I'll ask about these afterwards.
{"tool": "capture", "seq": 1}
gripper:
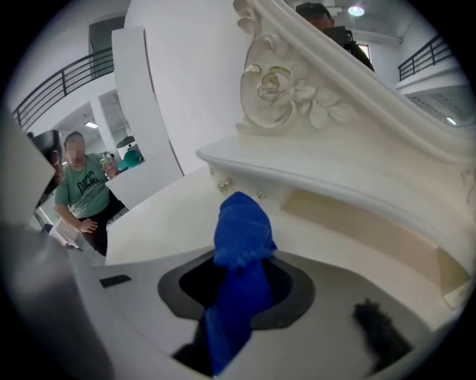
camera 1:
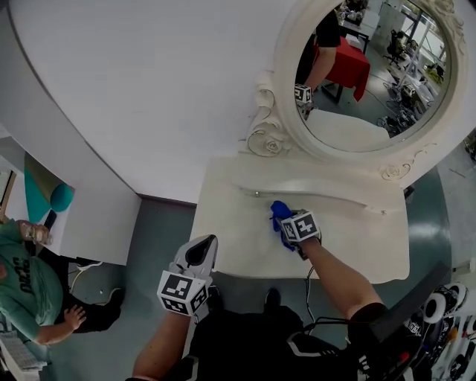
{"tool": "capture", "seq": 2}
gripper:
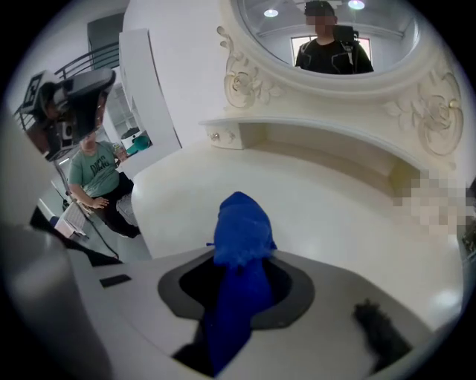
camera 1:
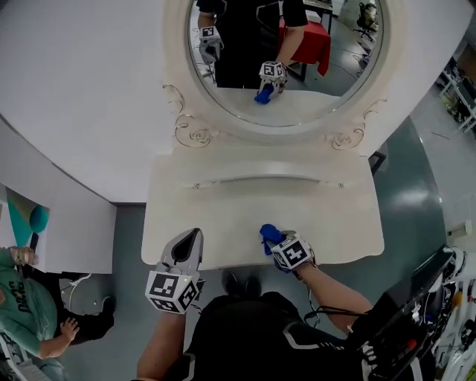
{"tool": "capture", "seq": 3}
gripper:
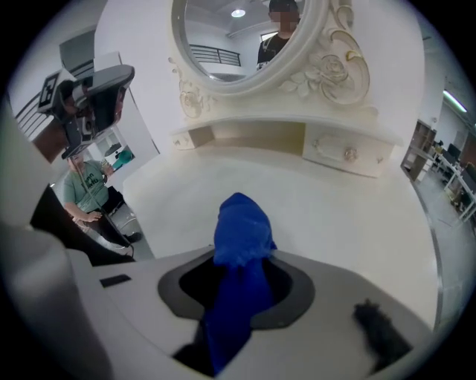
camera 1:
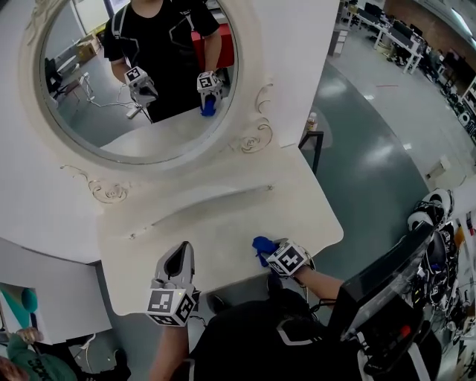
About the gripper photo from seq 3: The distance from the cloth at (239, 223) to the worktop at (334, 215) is 13.2 cm.
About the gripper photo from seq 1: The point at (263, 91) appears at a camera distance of 15.5 cm.
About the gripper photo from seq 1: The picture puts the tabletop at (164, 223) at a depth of 19.3 cm.
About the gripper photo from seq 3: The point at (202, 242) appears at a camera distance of 13.4 cm.
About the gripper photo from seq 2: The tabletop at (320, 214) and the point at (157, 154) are 124.6 cm apart.
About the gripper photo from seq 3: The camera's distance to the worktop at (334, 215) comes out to 12.2 cm.
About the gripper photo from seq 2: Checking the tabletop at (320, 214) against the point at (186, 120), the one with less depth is the tabletop at (320, 214).
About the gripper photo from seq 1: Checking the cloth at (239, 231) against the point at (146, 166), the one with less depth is the cloth at (239, 231).
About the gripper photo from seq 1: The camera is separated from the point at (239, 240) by 8.2 cm.
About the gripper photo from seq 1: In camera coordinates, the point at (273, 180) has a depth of 11.1 cm.
